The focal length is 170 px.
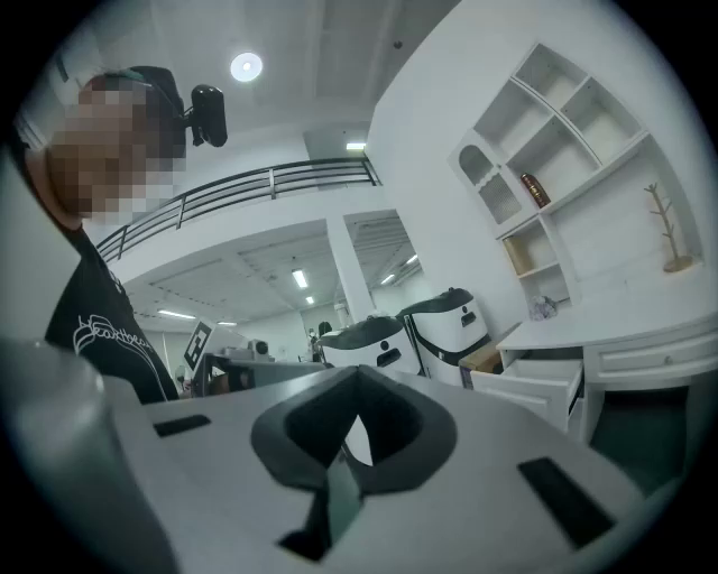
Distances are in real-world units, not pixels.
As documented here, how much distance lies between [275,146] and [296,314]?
16.417 feet

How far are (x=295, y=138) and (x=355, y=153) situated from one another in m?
1.235

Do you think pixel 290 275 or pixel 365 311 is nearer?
pixel 365 311

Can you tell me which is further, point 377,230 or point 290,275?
point 290,275

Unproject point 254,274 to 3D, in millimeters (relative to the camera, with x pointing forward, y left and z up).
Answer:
(2955, 2003, 197)

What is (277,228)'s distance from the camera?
179.0 cm

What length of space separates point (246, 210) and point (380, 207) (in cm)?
172.4

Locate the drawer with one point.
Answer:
(542,386)

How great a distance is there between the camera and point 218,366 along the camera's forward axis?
0.446ft

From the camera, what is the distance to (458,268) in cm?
148.6

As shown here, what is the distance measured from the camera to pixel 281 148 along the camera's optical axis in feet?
8.169

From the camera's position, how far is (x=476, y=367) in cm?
70.2

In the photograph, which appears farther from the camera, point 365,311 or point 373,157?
point 373,157

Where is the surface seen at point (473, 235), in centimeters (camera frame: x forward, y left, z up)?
(123.6, -97.0, 40.7)

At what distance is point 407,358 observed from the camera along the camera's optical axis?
3.104 feet

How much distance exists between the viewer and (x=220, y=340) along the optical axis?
0.153m

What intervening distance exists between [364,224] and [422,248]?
3.902ft

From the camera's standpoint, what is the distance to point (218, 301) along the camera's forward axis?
3472 mm
